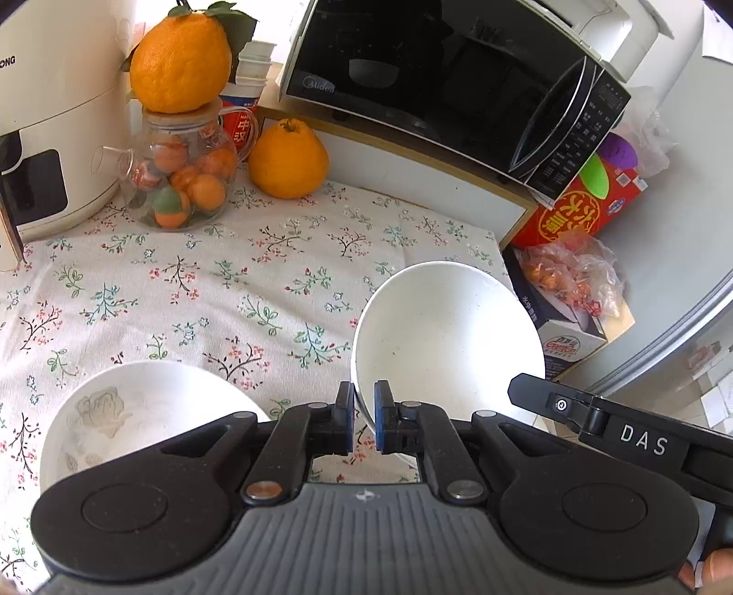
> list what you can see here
A microwave, a glass teapot of small orange fruits, two large orange citrus fruits, a white plate or shallow bowl, a tilted white bowl, a cream appliance, some boxes, plastic bags, a floral tablecloth and the black gripper.
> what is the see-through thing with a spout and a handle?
It's a glass teapot with small orange fruits inside.
> Judging by depth only, is the tilted white bowl at (447,330) nearer to the viewer than the floral worktop at (183,284)?
Yes.
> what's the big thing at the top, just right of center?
It's a microwave oven with a dark door.
